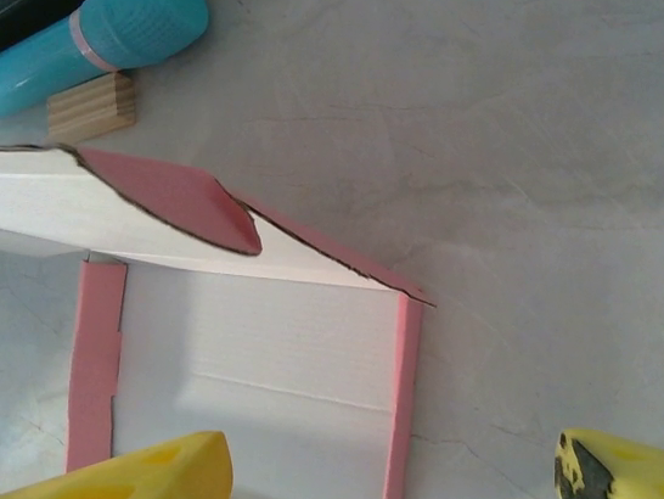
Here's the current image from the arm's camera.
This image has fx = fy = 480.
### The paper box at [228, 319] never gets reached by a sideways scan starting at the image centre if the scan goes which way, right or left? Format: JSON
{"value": "right"}

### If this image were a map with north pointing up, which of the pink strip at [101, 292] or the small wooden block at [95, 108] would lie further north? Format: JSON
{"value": "the small wooden block"}

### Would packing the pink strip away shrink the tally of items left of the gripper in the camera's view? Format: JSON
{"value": "yes"}

